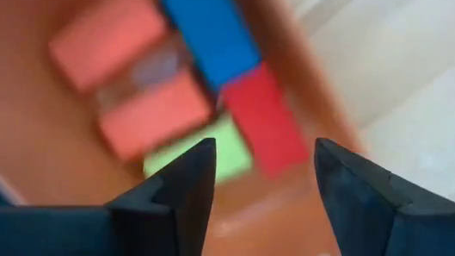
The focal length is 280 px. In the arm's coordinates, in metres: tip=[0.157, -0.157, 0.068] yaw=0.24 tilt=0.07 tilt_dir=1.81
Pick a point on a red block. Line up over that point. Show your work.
Red block: pixel (253, 95)
Spot straight below the gripper: (260, 110)
Error right in the image: about -0.004 m
Error up in the image: about 0.009 m
Image right, in the arm's axes = (cos(yaw), sin(yaw)) = (cos(0.24), sin(0.24)) = (0.971, 0.238)
Image up, in the arm's axes = (-sin(yaw), cos(yaw)) = (-0.238, 0.971)
Move = error right * image right + error up * image up = -0.004 * (0.971, 0.238) + 0.009 * (-0.238, 0.971) = (-0.006, 0.008) m
Target = tip + move = (0.157, -0.157) + (-0.006, 0.008) = (0.151, -0.149) m
Distance to move = sqrt((-0.006)^2 + 0.008^2) = 0.010 m
Lined up before the move (within 0.02 m)? 0.010 < 0.02, so yes
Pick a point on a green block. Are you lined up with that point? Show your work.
Green block: pixel (234, 159)
Spot straight below the gripper: (260, 110)
Error right in the image: about -0.015 m
Error up in the image: about -0.033 m
Image right, in the arm's axes = (cos(yaw), sin(yaw)) = (cos(0.24), sin(0.24)) = (0.971, 0.238)
Image up, in the arm's axes = (-sin(yaw), cos(yaw)) = (-0.238, 0.971)
Move = error right * image right + error up * image up = -0.015 * (0.971, 0.238) + (-0.033) * (-0.238, 0.971) = (-0.007, -0.036) m
Target = tip + move = (0.157, -0.157) + (-0.007, -0.036) = (0.150, -0.193) m
Distance to move = sqrt((-0.007)^2 + (-0.036)^2) = 0.037 m
Lined up (within 0.02 m)? 0.037 >= 0.02, so no
